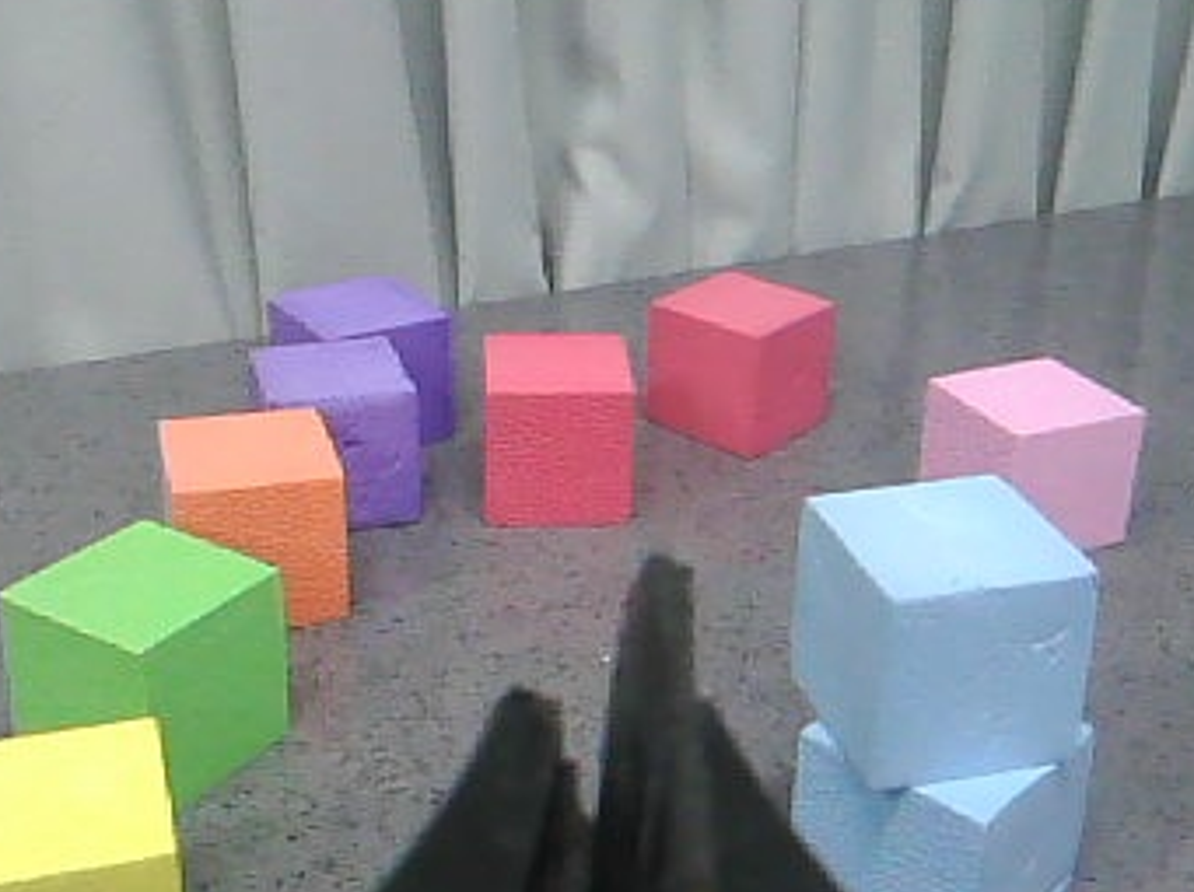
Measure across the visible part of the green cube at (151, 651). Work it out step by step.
True span ≈ 9.6 cm
Opposite edges: (15, 585), (288, 718)
Apparent span = sqrt((288 - 15)^2 + (718 - 585)^2) = 304 px
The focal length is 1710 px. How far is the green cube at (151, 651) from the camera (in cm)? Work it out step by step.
Distance from the camera = focal length * true span / apparent span = 1710 * 9.6 / 304 = 54.0 cm
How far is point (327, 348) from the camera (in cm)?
71.4
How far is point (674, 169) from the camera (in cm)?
96.0
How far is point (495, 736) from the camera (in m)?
0.114
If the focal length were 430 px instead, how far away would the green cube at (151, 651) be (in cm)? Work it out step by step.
Distance from the camera = focal length * true span / apparent span = 430 * 9.6 / 304 = 13.6 cm
